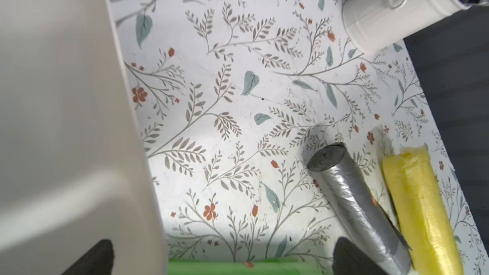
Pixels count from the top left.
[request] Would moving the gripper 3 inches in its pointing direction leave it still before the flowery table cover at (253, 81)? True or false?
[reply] True
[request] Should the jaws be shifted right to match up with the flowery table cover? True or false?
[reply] True
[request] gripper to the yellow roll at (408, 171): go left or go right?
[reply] Looks like right.
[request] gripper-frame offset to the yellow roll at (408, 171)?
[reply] Move the gripper 9.3 inches right, 3.5 inches down and 6.5 inches forward.
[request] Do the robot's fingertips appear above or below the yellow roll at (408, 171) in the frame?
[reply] The robot's fingertips appear below the yellow roll at (408, 171) in the frame.
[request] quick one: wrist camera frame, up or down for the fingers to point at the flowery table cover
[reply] Up, as the camera sees it.
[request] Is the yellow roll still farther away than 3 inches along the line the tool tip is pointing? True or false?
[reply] True
